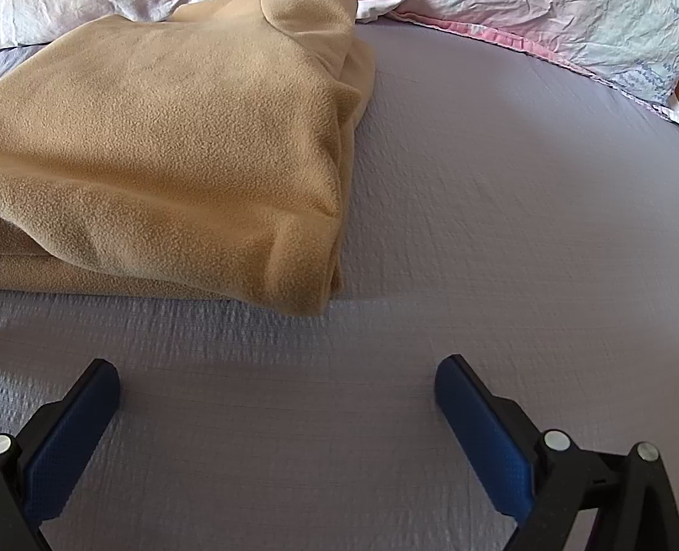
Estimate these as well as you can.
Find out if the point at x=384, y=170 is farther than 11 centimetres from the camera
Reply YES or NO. YES
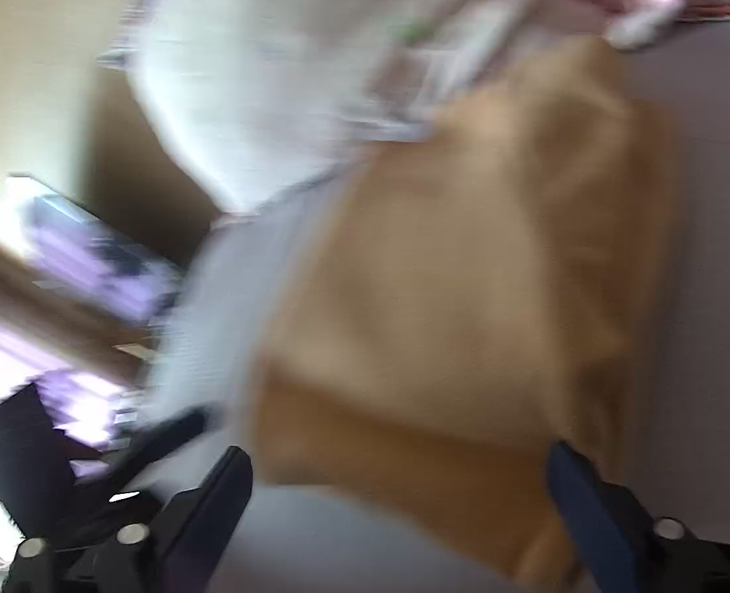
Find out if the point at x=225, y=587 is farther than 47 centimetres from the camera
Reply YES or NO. NO
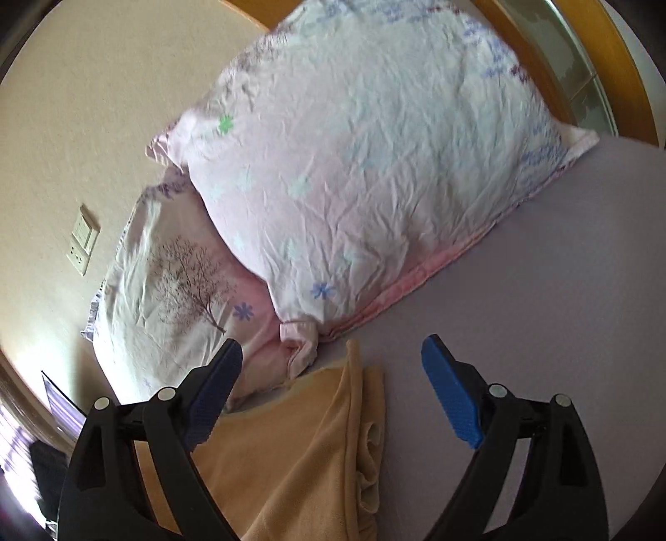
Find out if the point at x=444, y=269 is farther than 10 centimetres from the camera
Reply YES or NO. YES
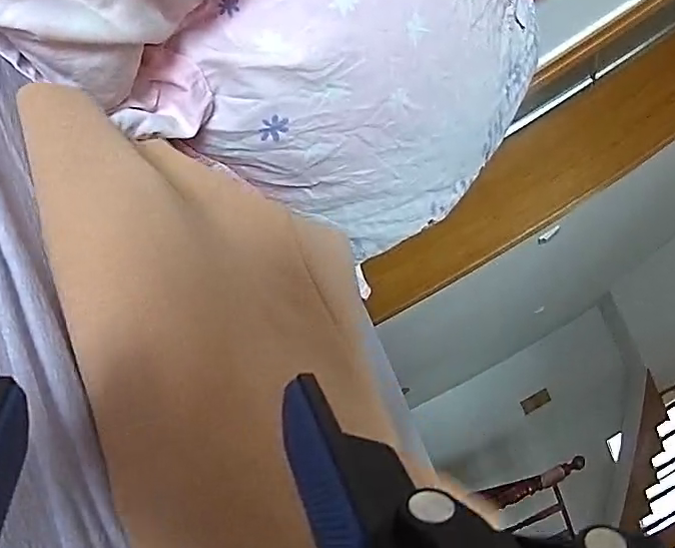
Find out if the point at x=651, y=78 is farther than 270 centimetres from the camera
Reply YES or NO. NO
